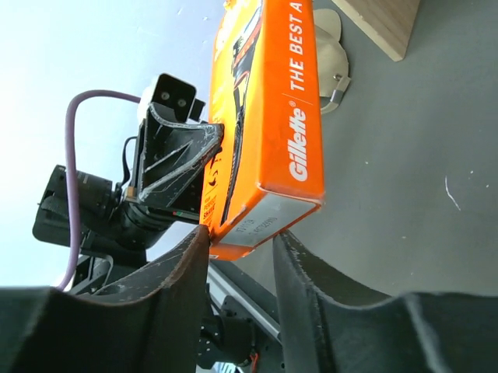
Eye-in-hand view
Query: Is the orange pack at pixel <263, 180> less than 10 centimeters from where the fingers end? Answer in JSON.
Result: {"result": true}
